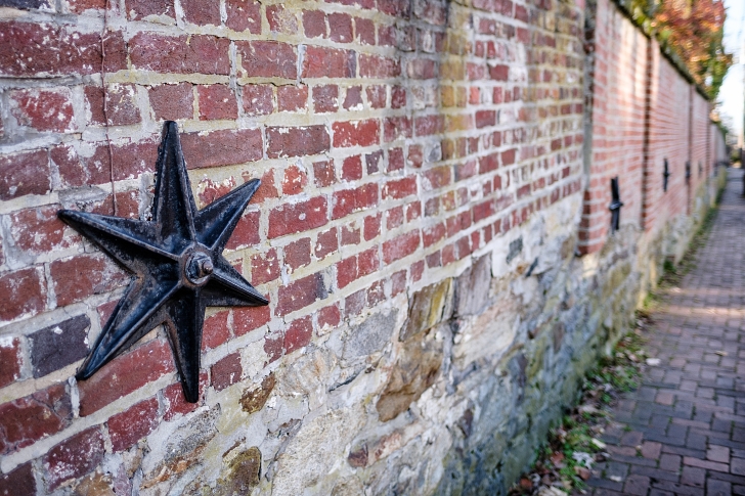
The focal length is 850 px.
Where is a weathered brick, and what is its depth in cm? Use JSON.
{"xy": [180, 53], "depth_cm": 132.7}
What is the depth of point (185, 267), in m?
1.329
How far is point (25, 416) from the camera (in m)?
1.161
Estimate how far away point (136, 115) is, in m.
1.266
